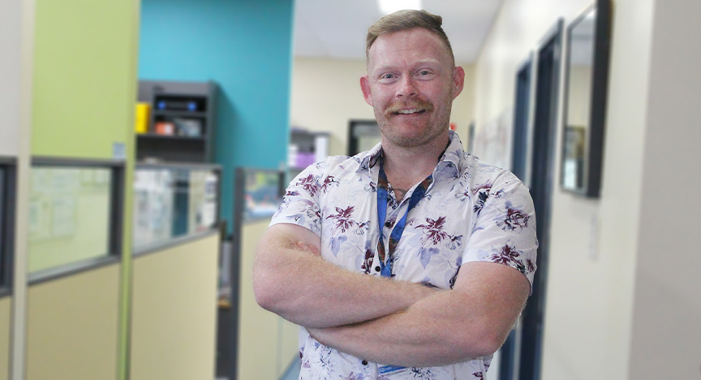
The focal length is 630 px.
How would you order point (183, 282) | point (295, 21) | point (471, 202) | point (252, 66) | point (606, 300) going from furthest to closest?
point (295, 21)
point (252, 66)
point (183, 282)
point (606, 300)
point (471, 202)

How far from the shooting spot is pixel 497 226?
1.17 m

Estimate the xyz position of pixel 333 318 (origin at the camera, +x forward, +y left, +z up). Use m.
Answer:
(1.11, 0.03, -0.23)

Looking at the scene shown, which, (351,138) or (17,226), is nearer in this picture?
(17,226)

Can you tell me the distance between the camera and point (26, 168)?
173 cm

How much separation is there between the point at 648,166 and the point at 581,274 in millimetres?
693

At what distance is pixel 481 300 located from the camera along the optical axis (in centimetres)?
109

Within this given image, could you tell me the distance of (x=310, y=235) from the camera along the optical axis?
1.26m

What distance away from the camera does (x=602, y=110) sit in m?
1.97

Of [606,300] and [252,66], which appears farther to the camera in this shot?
[252,66]

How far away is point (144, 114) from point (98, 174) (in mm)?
4049

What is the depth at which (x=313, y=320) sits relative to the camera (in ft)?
3.69

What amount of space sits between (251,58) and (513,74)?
2.88 metres

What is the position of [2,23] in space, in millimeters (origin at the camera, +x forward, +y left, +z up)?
(1634, 905, 433)

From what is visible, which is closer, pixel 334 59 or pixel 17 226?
pixel 17 226

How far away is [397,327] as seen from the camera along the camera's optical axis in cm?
108

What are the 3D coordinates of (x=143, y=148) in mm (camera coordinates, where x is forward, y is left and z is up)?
(6488, 2139, 431)

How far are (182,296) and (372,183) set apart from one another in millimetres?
1977

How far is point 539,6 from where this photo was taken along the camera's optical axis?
3383 mm

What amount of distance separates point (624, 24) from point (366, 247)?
3.70ft

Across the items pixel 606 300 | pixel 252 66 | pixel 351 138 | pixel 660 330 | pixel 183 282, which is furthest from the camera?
pixel 351 138

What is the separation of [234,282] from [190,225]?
454mm

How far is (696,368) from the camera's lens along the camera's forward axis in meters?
1.52
